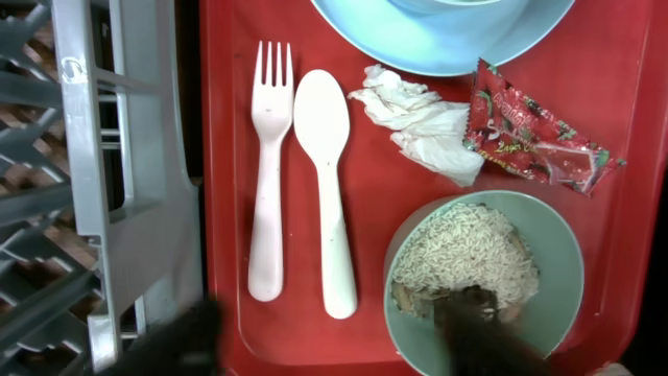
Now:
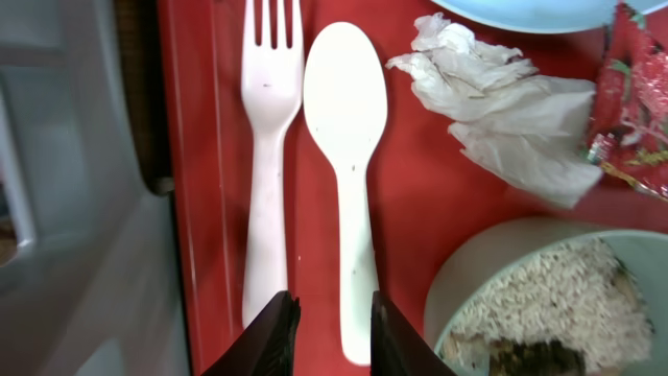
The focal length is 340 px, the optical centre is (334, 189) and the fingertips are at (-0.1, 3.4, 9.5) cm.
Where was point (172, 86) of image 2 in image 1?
[207, 111]
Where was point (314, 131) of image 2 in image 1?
[301, 139]
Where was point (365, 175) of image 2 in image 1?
[336, 169]
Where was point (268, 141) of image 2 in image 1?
[270, 147]
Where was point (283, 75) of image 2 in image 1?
[280, 103]
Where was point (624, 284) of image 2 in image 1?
[517, 241]
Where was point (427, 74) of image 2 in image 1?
[373, 101]
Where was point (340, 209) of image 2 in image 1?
[320, 193]
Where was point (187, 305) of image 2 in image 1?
[208, 269]
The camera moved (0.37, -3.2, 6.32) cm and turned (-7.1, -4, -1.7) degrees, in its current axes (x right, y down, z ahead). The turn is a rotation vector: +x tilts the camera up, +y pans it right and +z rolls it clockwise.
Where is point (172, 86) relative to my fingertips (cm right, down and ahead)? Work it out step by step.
Same point in image 1: (207, 111)
Lens distortion: small
Without the rotation = (207, 111) rotated by (7.1, 4, 1.7) degrees = (232, 64)
Parallax in x = 232 - 172 = 60 px
Pixels from centre = 232 - 334 = -102 px
Depth = (focal length * move right - pixels from centre * move ahead) / parallax = (340 * 0.37 - (-102) * 6.32) / 60 = (125.8 - (-644.64)) / 60 = 770.44 / 60 = 12.8 cm
Right of the camera = (x - centre x) * depth / focal length = (172 - 334) * 12.8 / 340 = -6.1 cm
Down from the camera = (y - centre y) * depth / focal length = (86 - 189) * 12.8 / 340 = -3.9 cm
From the fingertips = (right, down, depth) - fingertips = (-6.1, -3.9, 12.8) - (-0.1, 3.4, 9.5) = (-6.0, -7.3, 3.3) cm
Is that point where the fingertips would close? no
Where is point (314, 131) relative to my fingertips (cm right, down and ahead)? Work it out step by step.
Same point in image 1: (301, 139)
Lens distortion: small
Without the rotation = (301, 139) rotated by (7.1, 4, 1.7) degrees = (326, 95)
Parallax in y = 95 - 131 = -36 px
Pixels from centre = 95 - 189 = -94 px
Depth = (focal length * move down - pixels from centre * move ahead) / parallax = (340 * (-3.2) - (-94) * 6.32) / (-36) = (-1088 - (-594.08)) / (-36) = -493.92 / (-36) = 13.7 cm
Right of the camera = (x - centre x) * depth / focal length = (314 - 334) * 13.7 / 340 = -0.8 cm
Down from the camera = (y - centre y) * depth / focal length = (131 - 189) * 13.7 / 340 = -2.3 cm
From the fingertips = (right, down, depth) - fingertips = (-0.8, -2.3, 13.7) - (-0.1, 3.4, 9.5) = (-0.7, -5.7, 4.2) cm
Is that point where the fingertips would close? no
